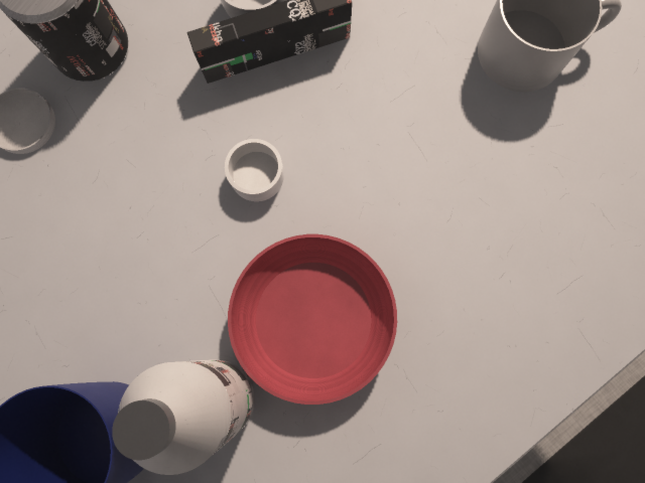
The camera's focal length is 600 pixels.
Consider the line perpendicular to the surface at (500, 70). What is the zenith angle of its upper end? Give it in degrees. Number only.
90
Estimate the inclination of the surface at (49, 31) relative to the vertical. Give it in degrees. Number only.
0
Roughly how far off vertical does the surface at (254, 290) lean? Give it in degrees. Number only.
37
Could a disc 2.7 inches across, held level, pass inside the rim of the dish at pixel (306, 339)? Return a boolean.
true
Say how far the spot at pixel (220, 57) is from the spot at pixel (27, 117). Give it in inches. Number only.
7.6
